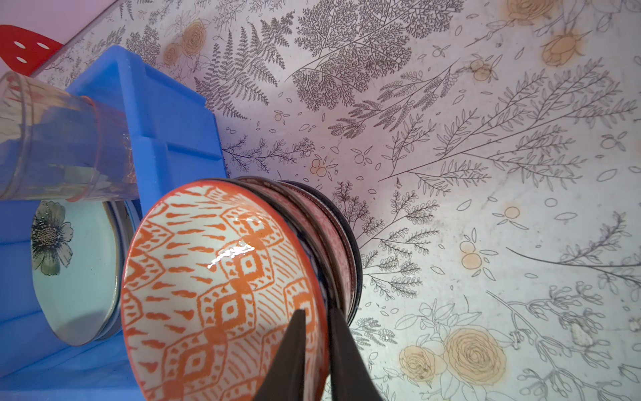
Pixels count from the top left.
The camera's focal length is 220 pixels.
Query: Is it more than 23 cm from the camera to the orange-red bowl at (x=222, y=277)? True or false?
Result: false
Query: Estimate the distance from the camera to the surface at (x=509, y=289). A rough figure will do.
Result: about 16 cm
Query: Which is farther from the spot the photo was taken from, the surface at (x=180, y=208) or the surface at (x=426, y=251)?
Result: the surface at (x=426, y=251)
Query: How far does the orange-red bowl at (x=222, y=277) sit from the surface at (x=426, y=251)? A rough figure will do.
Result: about 15 cm
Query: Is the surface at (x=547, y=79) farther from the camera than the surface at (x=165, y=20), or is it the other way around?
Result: the surface at (x=165, y=20)
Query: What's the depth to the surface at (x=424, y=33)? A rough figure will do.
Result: about 18 cm
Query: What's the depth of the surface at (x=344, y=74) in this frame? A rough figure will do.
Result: about 21 cm
